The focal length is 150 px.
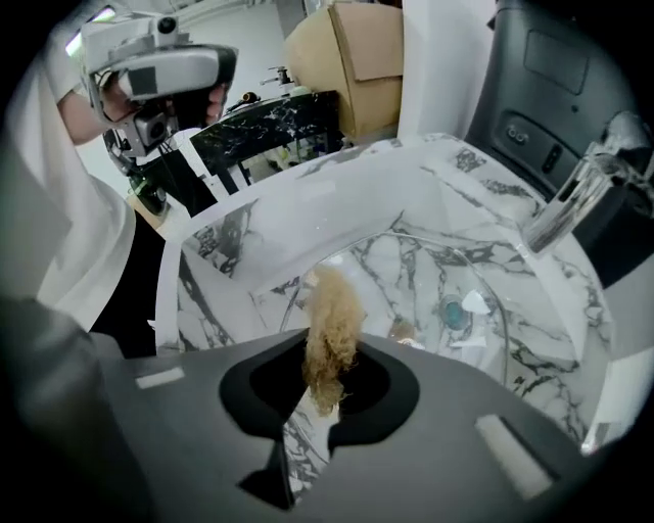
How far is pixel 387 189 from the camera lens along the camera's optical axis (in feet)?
0.69

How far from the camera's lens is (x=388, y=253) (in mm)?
276

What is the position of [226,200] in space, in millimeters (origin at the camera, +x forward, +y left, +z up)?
(134, 100, 56)

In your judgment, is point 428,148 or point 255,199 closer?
point 255,199

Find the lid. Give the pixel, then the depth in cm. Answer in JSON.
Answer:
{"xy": [450, 269], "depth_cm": 23.1}

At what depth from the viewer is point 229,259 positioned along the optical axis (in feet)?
0.53

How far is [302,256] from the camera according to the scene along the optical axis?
0.24 m

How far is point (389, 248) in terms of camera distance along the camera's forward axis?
0.922ft

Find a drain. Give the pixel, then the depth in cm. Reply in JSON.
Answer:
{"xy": [450, 312], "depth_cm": 20.7}

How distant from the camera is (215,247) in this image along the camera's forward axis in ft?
0.46

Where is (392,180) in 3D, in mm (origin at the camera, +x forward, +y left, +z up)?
(199, -96, 110)

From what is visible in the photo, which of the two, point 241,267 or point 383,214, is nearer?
point 241,267

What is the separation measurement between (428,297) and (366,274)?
0.11 metres

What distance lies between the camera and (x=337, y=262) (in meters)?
0.28

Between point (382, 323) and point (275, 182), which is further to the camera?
point (382, 323)

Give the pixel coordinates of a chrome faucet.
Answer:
[577,199]

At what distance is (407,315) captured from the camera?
0.21m

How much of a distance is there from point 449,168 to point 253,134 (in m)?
0.53

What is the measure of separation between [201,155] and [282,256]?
46.6 centimetres

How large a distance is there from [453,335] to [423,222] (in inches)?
7.77
